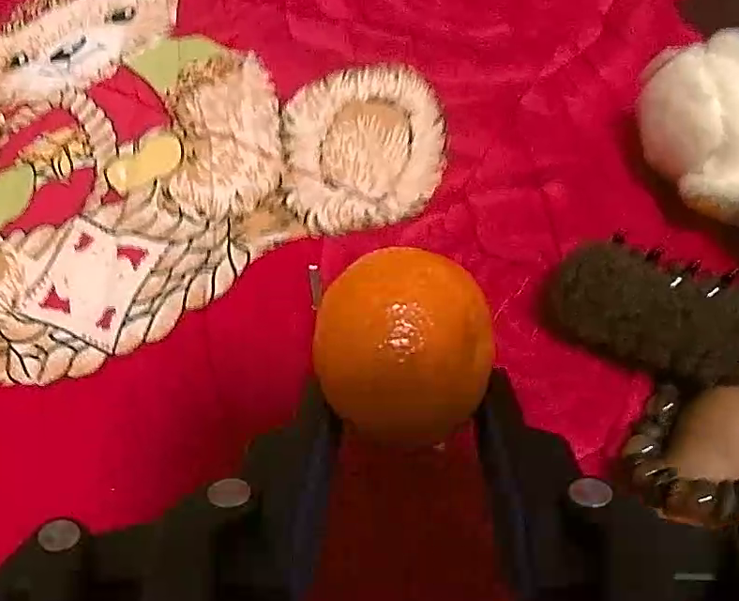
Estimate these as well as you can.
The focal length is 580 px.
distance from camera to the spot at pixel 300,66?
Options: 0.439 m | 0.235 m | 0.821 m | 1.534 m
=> 0.235 m
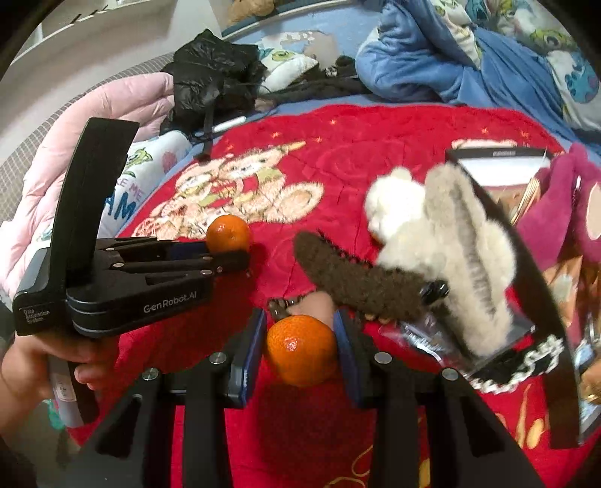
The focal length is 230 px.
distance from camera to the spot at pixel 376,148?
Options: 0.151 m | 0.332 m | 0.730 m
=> 0.332 m
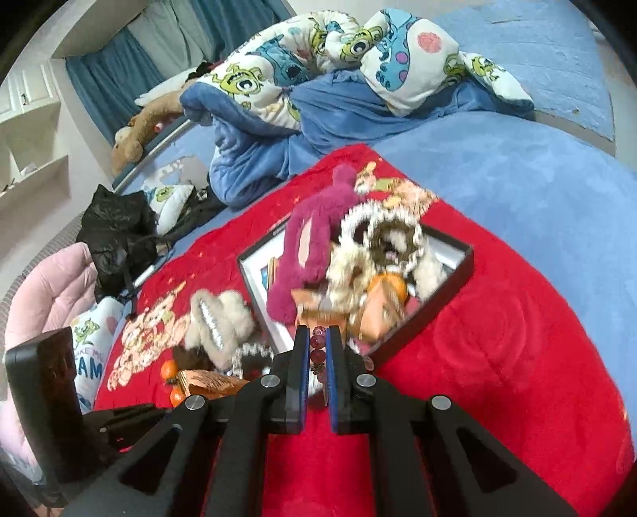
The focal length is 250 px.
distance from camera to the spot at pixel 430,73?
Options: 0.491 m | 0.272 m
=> 0.491 m
